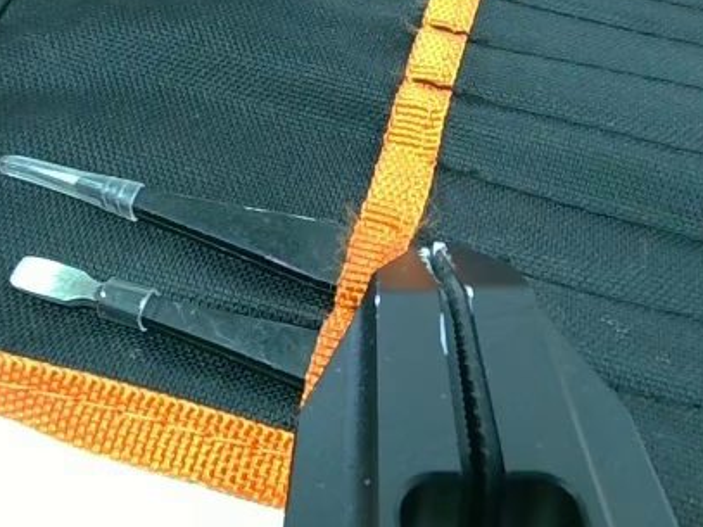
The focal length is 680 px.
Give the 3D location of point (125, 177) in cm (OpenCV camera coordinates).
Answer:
(-3.8, -1.5, 11.5)

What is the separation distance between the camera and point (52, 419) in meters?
0.096

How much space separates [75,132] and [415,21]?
0.069 m

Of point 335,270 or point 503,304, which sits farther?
point 335,270

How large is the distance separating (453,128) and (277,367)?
0.177 feet

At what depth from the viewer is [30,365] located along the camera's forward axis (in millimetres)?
98

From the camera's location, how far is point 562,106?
0.124 metres

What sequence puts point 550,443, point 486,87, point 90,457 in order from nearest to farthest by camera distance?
point 550,443 → point 90,457 → point 486,87

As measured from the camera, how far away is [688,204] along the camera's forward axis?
110mm

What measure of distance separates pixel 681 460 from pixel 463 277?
0.144 ft

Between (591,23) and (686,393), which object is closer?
(686,393)

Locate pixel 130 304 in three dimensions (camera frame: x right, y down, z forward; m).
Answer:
(-0.033, 0.006, 0.102)

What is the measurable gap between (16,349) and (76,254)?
1.7 cm

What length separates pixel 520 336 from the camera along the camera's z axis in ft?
0.228

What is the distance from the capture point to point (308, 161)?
11.8cm

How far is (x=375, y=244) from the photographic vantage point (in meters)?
0.109

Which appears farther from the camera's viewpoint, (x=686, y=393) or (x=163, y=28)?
(x=163, y=28)

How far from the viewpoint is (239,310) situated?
0.103 m

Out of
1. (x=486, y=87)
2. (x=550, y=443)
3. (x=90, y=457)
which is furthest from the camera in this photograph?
(x=486, y=87)

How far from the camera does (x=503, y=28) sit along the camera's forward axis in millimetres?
135

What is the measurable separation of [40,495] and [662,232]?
3.96 inches

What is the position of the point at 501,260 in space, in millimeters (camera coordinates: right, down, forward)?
(21, -1, 93)

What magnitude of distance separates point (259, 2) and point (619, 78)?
7.3 centimetres
